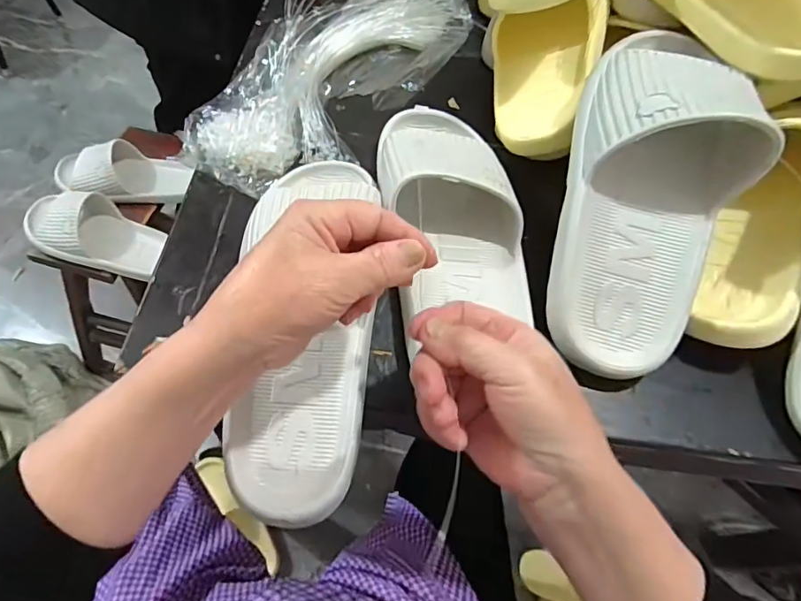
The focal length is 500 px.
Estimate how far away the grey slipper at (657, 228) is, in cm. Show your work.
Edges: (723, 63), (565, 358)
Real size parallel to the image plane ~ 23.4 cm
Size in pixels = sqrt((723 - 565)**2 + (358 - 63)**2) = 335 px
Distance from the camera = focal length * real size / size in pixels = 500 * 23.4 / 335 = 34.9 cm
